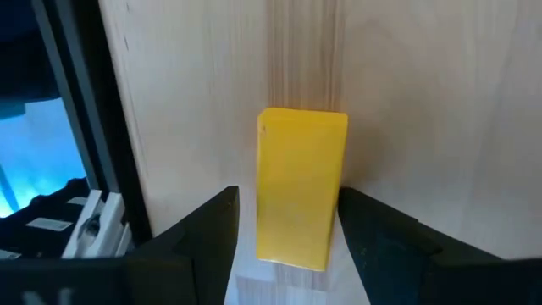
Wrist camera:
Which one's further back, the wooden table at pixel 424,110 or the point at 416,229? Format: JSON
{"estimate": "wooden table at pixel 424,110"}
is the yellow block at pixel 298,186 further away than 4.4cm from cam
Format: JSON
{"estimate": true}
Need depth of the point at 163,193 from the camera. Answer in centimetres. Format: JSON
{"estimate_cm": 14.1}
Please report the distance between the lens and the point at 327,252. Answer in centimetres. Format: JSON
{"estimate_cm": 10.1}
